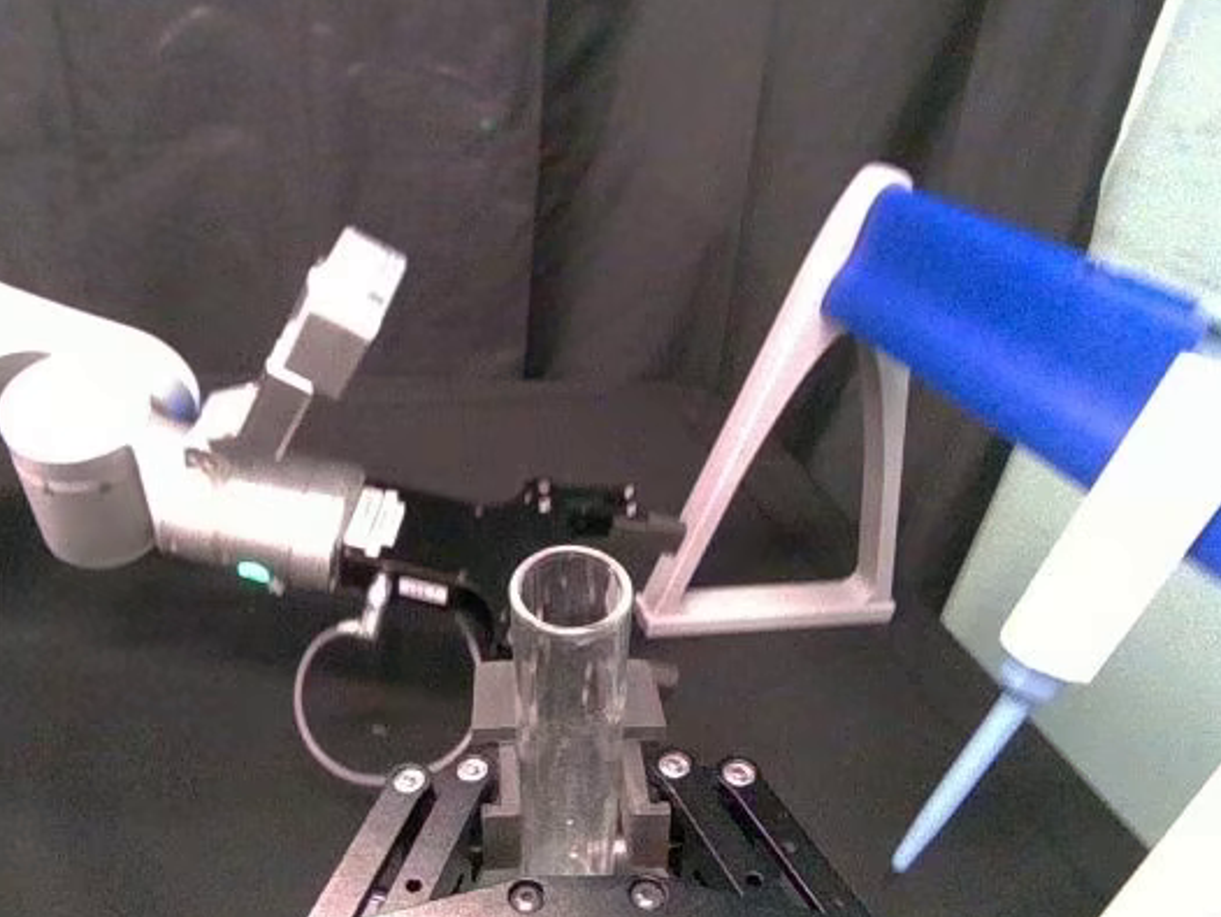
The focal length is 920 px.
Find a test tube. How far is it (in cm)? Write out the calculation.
Position in the image: (572, 588)
Endpoints: (518, 710), (623, 710)
Apparent span = 623 - 518 = 105 px
True span ≈ 1.5 cm
Distance from the camera = focal length · true span / apparent span = 920 · 1.5 / 105 = 13.1 cm
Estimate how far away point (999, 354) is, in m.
0.358
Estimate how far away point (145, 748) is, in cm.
42.8
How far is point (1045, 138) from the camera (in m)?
0.782
